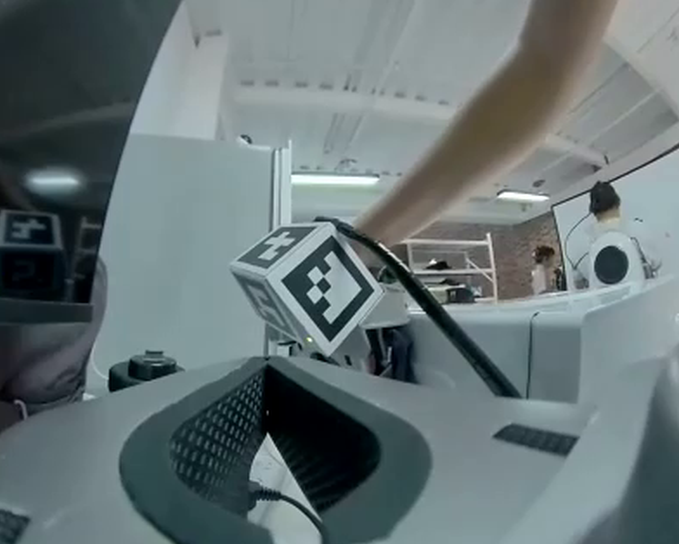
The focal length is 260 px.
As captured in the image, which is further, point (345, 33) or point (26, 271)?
point (345, 33)

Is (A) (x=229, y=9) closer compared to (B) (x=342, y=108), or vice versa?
(A) (x=229, y=9)

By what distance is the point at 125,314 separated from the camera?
51.5 cm

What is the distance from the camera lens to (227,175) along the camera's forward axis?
0.656m

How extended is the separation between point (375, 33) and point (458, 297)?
2545mm

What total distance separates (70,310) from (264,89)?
2467 millimetres

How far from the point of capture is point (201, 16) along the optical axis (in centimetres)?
109.7

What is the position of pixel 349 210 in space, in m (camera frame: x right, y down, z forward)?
(0.162, -0.915, 3.937)

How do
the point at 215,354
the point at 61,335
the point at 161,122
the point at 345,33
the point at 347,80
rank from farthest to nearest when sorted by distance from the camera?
the point at 347,80 → the point at 345,33 → the point at 161,122 → the point at 215,354 → the point at 61,335

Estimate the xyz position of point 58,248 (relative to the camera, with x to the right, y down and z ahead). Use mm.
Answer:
(-159, -6, 96)

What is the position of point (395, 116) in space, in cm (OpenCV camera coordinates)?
(60.3, -143.9, 229.4)

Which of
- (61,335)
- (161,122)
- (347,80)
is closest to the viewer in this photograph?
(61,335)

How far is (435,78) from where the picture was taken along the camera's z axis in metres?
2.052

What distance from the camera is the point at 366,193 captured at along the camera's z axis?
4029 mm

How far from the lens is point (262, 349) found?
0.664m

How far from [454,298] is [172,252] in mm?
2810

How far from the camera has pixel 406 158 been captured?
3.461 metres

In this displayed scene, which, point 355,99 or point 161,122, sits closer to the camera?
point 161,122

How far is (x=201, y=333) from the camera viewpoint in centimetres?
59.8

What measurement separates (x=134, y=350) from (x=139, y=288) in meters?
0.160

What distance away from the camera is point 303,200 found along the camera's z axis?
3.746 m

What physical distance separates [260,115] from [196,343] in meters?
2.505

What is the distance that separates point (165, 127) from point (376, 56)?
1.761 metres
